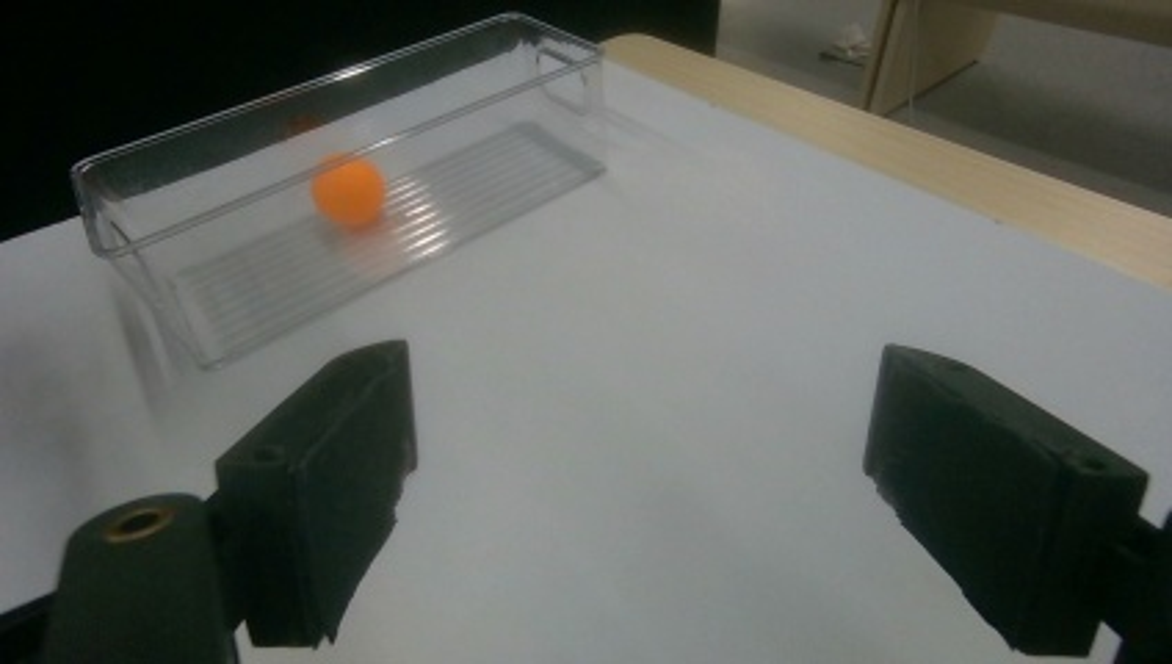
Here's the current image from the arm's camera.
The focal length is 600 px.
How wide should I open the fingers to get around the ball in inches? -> about 1.3 inches
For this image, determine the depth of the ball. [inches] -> about 11.0 inches
